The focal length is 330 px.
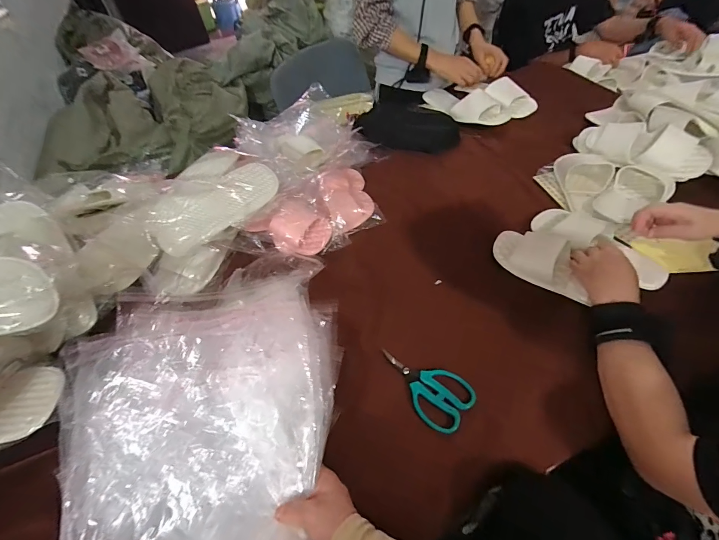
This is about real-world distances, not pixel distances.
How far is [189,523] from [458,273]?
53.9 centimetres

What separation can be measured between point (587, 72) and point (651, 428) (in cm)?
118.6

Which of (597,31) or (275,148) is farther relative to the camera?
(597,31)

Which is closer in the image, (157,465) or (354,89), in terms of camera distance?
(157,465)

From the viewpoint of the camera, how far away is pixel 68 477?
38.8 centimetres

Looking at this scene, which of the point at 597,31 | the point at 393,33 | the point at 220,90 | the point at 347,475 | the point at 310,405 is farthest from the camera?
the point at 220,90

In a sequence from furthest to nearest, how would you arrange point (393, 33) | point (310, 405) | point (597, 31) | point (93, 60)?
point (93, 60) → point (597, 31) → point (393, 33) → point (310, 405)

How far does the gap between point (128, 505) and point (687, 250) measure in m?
0.953

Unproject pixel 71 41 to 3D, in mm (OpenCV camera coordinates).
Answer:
(-1732, -1371, 1961)

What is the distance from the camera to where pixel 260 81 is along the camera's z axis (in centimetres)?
189.5

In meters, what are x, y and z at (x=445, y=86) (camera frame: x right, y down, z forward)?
(0.273, -0.584, 1.039)

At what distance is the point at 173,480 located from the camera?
1.229 ft

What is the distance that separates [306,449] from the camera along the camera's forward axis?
1.207 feet

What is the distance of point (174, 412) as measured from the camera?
399 mm

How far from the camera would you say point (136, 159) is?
1.360 m

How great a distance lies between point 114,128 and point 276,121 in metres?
1.097

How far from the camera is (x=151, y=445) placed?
384mm

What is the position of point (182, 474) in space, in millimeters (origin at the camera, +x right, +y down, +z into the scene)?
(-205, 236, 378)

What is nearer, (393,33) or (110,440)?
(110,440)

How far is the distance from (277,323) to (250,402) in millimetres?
103

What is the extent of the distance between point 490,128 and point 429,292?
57.9 cm

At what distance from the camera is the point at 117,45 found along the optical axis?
1980 mm

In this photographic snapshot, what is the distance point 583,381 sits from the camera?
47.5 centimetres
